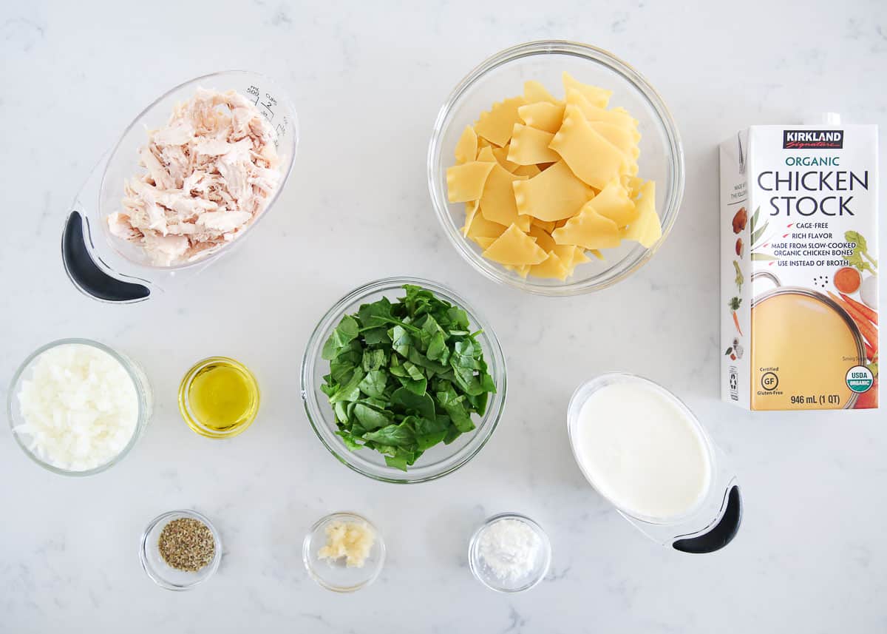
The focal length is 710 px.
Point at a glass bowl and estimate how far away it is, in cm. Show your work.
Pixel: (548, 72)
Endpoints: (460, 83), (670, 225)
Apparent size = sqrt((670 - 460)**2 + (225 - 83)**2) = 254 px
Real size ~ 17.4 cm
Depth = focal length * real size / apparent size = 710 * 17.4 / 254 = 48.6 cm
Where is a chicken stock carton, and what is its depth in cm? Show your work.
Pixel: (798, 266)
Endpoints: (798, 407), (801, 125)
Apparent size = sqrt((801 - 798)**2 + (407 - 125)**2) = 282 px
Real size ~ 18.2 cm
Depth = focal length * real size / apparent size = 710 * 18.2 / 282 = 45.8 cm
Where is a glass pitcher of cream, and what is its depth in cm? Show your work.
Pixel: (653, 461)
Endpoints: (581, 385), (728, 541)
Apparent size = sqrt((728 - 581)**2 + (541 - 385)**2) = 214 px
Real size ~ 14.4 cm
Depth = focal length * real size / apparent size = 710 * 14.4 / 214 = 47.8 cm
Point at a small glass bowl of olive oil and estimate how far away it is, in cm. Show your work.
Pixel: (218, 398)
Endpoints: (182, 416), (254, 377)
Apparent size = sqrt((254 - 182)**2 + (416 - 377)**2) = 82 px
Real size ~ 5.8 cm
Depth = focal length * real size / apparent size = 710 * 5.8 / 82 = 50.2 cm
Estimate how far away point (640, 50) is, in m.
0.507
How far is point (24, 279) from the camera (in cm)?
52.4
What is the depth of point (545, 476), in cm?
51.2
